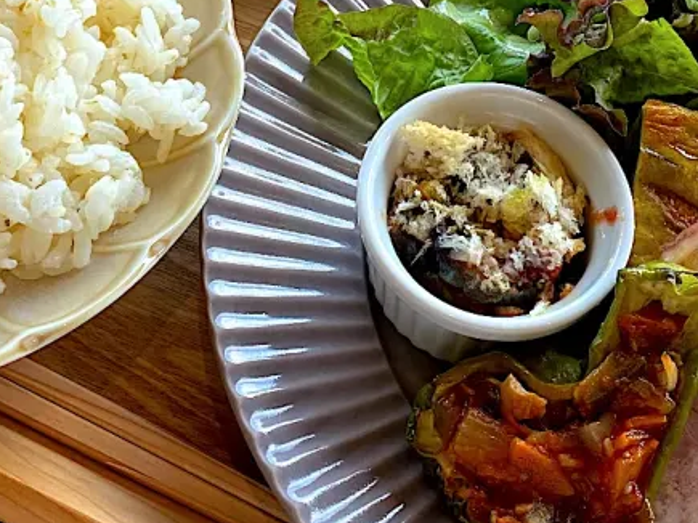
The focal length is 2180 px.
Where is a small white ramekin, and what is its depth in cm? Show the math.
Location: (580, 164)
Edges: (379, 302), (600, 140)
Size in pixels = sqrt((600 - 379)^2 + (302 - 140)^2) = 274 px
Real size: about 6.7 cm
Distance from the camera = focal length * real size / size in pixels = 2180 * 6.7 / 274 = 53.3 cm
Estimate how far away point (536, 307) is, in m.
0.520
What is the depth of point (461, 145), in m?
0.541
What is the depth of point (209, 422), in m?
0.522
